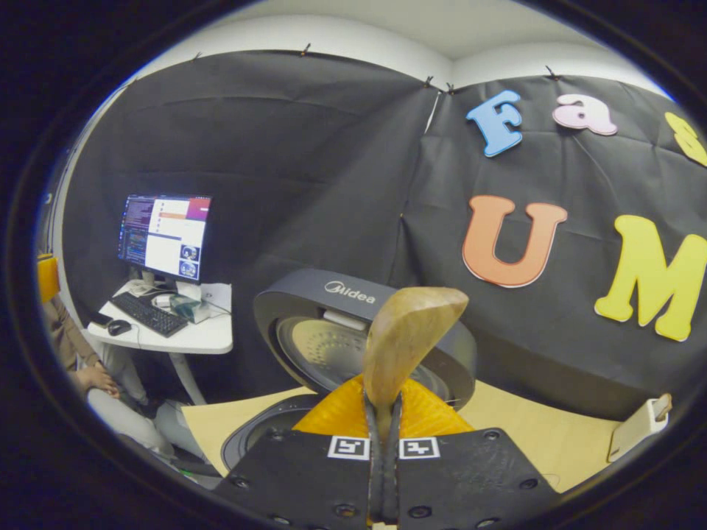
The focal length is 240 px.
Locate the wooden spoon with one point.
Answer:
(407, 338)

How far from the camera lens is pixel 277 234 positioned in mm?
1083

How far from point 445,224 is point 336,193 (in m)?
0.47

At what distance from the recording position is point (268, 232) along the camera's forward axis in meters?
1.08

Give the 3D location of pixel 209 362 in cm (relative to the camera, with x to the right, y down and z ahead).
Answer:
(-76.9, 53.9, 98.7)

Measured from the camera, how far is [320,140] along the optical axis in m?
0.94

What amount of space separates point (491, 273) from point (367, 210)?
0.56 m

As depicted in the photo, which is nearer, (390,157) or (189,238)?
(189,238)

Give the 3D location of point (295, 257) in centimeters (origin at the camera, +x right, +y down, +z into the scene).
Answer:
(-26.1, -4.4, 107.2)

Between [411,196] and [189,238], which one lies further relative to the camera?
[411,196]

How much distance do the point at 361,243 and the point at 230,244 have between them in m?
0.63

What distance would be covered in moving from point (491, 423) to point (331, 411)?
1.861 ft

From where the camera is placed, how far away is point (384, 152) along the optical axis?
93.3 cm

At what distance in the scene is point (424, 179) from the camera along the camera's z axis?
933 millimetres

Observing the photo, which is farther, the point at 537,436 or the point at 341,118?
the point at 341,118

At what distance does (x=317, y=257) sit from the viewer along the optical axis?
3.446 feet

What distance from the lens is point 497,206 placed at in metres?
0.68

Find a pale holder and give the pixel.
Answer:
[638,431]

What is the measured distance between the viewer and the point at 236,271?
108.4 cm
